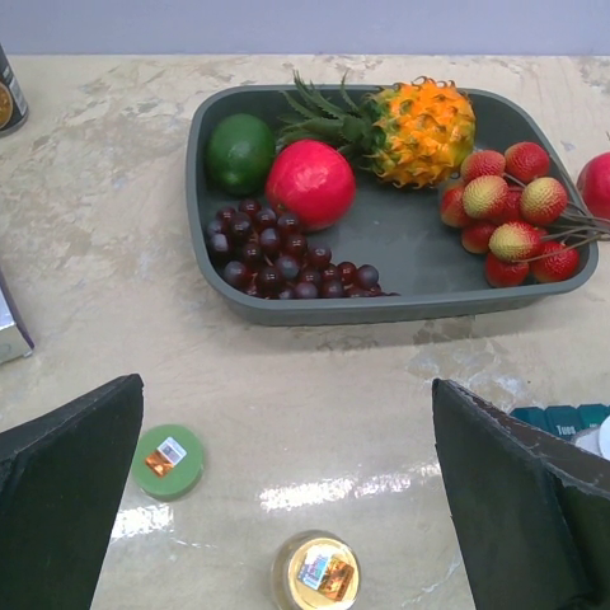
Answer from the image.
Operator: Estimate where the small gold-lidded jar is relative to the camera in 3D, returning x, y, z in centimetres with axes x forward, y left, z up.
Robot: 25.0, -0.1, -13.4
